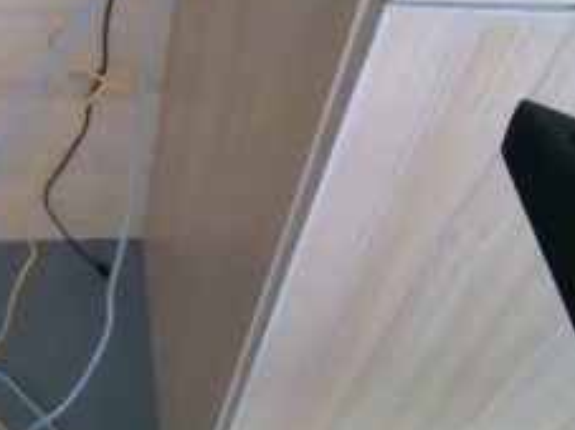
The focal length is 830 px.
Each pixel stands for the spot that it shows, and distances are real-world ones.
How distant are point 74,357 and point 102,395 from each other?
2.44 inches

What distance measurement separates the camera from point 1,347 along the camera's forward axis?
107.5 cm

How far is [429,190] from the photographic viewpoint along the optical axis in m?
0.498

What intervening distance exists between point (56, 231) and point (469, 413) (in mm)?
657

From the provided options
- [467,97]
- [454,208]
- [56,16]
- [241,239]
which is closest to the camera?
[467,97]

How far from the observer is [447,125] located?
456 millimetres

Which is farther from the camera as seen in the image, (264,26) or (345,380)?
(345,380)

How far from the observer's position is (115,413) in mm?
1065

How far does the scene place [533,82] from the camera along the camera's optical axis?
17.47 inches

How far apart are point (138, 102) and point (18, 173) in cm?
19.7

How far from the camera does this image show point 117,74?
976 millimetres

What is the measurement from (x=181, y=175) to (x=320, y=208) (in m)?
0.408

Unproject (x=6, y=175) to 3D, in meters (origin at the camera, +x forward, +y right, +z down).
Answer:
(1.077, -0.367, -0.048)

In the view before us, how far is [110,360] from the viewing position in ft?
3.604

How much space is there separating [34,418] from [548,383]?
613mm

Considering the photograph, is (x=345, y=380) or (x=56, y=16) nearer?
(x=345, y=380)

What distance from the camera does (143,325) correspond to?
1135 mm

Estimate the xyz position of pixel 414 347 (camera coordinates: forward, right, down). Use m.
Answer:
(0.638, 0.086, 0.094)

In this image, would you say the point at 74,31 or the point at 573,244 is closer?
the point at 573,244

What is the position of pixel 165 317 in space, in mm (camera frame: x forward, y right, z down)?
(995, -142, 121)

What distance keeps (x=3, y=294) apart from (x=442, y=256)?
0.740 m

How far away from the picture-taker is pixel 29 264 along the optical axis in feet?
3.770

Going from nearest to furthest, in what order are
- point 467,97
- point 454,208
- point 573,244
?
point 573,244, point 467,97, point 454,208
